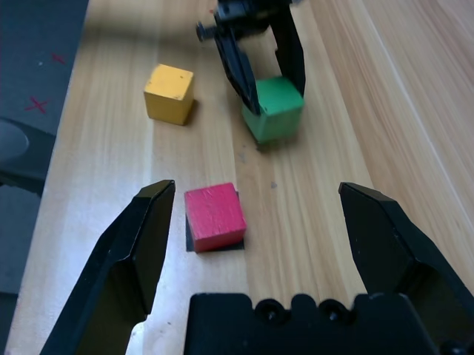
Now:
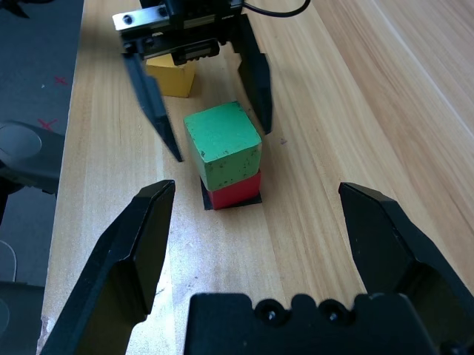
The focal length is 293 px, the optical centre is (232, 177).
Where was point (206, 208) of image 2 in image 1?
[187, 250]
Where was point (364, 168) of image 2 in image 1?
hidden
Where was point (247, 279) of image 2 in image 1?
hidden
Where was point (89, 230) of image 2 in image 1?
[66, 261]
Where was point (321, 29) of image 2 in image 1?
[326, 66]
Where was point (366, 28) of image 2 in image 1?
[371, 71]
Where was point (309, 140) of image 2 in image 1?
[299, 186]
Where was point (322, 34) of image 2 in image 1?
[327, 72]
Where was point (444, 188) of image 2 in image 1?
hidden
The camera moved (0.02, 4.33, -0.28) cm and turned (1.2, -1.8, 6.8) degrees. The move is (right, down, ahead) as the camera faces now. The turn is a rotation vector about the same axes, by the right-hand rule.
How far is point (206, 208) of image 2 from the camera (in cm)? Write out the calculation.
In image 1: (187, 250)
Lens distortion: small
Corrected for the turn = (187, 250) rotated by (-1.2, 1.8, -6.8) degrees = (205, 261)
Parallax in y = 261 - 208 = 53 px
Pixels from centre = 261 - 177 = 84 px
Depth = (focal length · move down - pixels from centre · move ahead) / parallax = (293 · 4.33 - 84 · (-0.28)) / 53 = (1268.69 - (-23.52)) / 53 = 1292.21 / 53 = 24.4 cm
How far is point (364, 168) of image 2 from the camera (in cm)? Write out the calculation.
In image 1: hidden, so can't triangulate
Depth ≈ 26.5 cm
